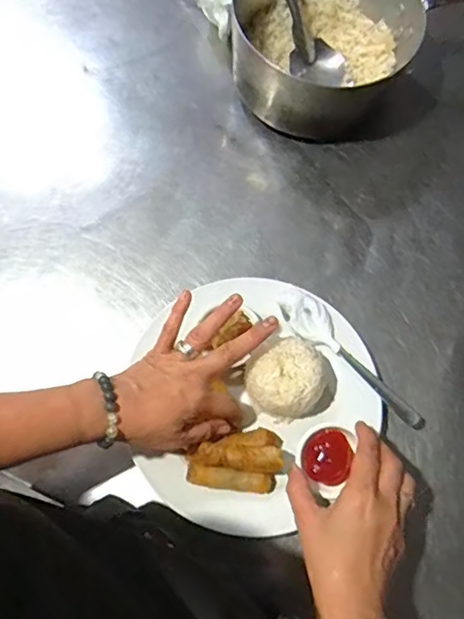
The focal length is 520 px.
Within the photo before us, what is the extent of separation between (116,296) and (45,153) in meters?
0.208

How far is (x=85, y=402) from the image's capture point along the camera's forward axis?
425mm

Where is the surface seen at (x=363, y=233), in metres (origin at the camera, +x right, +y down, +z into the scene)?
(0.155, -0.090, 0.625)

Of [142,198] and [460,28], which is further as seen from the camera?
[460,28]

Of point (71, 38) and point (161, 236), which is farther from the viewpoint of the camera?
point (71, 38)

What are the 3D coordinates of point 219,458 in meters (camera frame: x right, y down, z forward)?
(-0.012, 0.140, 0.486)

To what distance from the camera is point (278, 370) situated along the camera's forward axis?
1.641 feet

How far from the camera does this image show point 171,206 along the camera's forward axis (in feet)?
2.054

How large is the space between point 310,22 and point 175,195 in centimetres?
29.1

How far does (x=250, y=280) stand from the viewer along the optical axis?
568 mm

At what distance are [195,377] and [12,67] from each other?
50.4cm

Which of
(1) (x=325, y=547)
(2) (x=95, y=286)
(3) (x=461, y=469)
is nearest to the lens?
(1) (x=325, y=547)

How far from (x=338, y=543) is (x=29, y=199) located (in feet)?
1.643

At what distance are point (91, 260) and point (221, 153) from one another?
0.210 metres

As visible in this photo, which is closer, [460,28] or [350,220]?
[350,220]

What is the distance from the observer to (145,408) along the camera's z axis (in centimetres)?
44.4

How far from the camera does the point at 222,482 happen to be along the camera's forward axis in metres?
0.497

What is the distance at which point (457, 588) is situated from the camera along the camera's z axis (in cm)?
51.3

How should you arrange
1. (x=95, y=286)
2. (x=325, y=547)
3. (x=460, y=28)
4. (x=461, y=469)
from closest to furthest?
1. (x=325, y=547)
2. (x=461, y=469)
3. (x=95, y=286)
4. (x=460, y=28)

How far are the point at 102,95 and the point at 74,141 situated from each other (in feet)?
0.263

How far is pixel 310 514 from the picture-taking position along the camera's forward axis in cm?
43.5

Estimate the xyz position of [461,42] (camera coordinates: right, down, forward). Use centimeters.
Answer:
(29.6, -34.5, 69.3)

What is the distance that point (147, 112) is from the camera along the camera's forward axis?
670 millimetres
